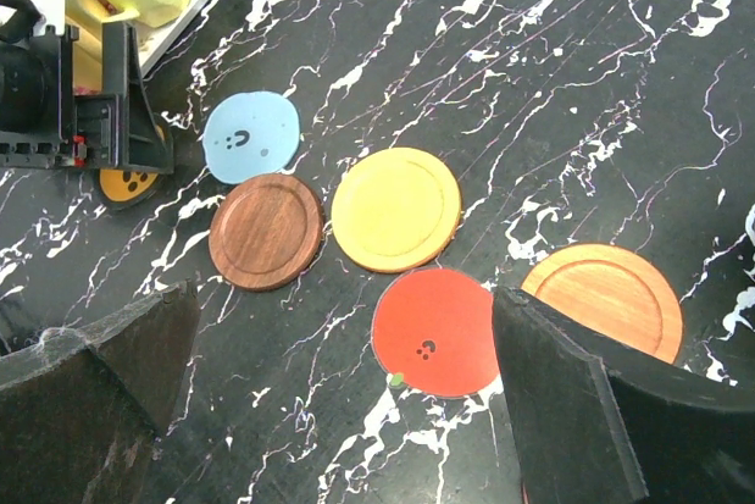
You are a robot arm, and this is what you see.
On screen, relative to the red coaster at (433, 314), is the yellow-orange coaster at (398, 197) up or down?
(A) down
(B) up
B
Would a rightward motion of the gripper carry it toward the yellow-orange coaster at (398, 197)?
(A) No
(B) Yes
B
For lining up with the red coaster at (433, 314), which lateral direction is correct for the gripper?
(A) left
(B) right
B
